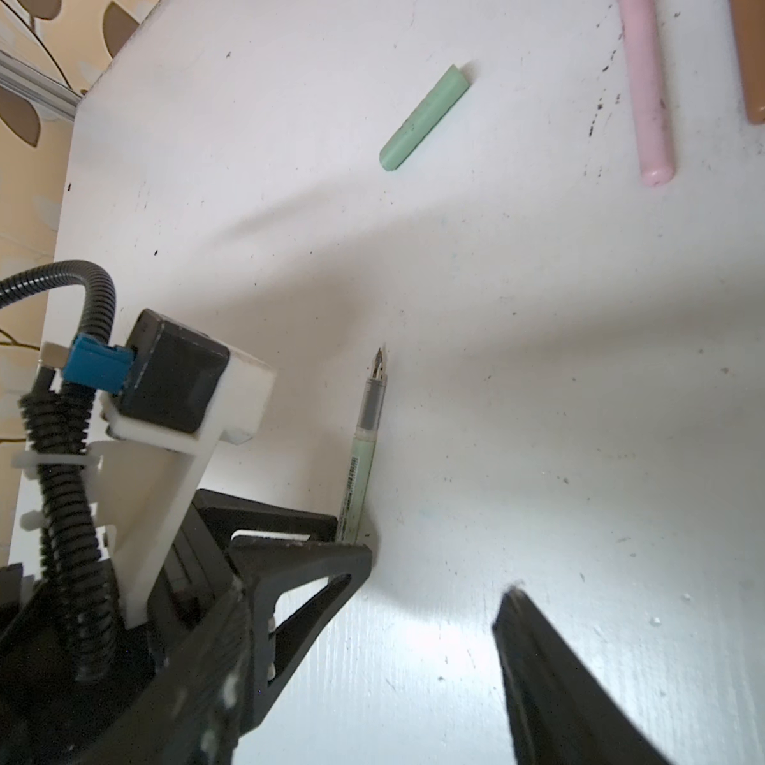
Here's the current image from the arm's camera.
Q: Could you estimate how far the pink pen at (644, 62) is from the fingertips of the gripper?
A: From the fingertips, the distance to the pink pen at (644, 62) comes to 21.4 centimeters.
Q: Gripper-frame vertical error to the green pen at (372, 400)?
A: The up/down move of the end effector in its own frame that lines it up with the green pen at (372, 400) is 3.0 centimeters down.
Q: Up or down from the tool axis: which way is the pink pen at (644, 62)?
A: To aim directly at the pink pen at (644, 62), the end effector must shift, in its own frame, up.
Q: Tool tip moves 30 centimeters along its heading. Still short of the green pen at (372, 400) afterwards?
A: no
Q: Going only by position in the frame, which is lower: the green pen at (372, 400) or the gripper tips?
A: In the frame, the gripper tips appear lower than the green pen at (372, 400).
